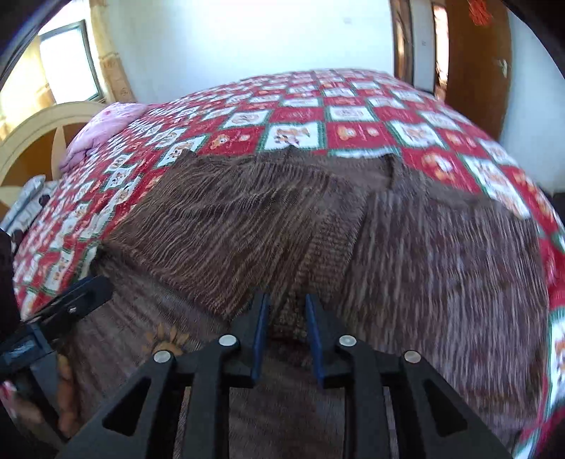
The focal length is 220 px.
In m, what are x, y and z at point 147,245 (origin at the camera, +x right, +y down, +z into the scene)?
(-0.123, 0.002, 0.166)

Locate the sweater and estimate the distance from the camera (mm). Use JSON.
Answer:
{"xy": [441, 265], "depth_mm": 111}

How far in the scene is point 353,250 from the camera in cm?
13.2

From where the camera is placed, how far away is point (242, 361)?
68mm

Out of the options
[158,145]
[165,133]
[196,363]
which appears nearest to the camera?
[196,363]

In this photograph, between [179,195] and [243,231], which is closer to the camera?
[243,231]

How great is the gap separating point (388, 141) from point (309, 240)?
0.199 m

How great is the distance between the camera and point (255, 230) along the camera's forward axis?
0.156m

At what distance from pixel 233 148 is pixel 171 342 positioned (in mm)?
251

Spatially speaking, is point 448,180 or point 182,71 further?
point 182,71

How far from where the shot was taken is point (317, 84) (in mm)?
525

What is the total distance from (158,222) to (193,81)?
7.170ft

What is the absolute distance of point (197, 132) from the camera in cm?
35.3

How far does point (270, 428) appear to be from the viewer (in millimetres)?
79

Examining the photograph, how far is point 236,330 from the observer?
84mm

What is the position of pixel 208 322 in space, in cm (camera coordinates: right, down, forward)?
(-4.7, 4.9, 12.2)

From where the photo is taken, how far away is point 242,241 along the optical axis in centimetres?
15.2

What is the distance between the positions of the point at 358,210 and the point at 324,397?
12.4 cm
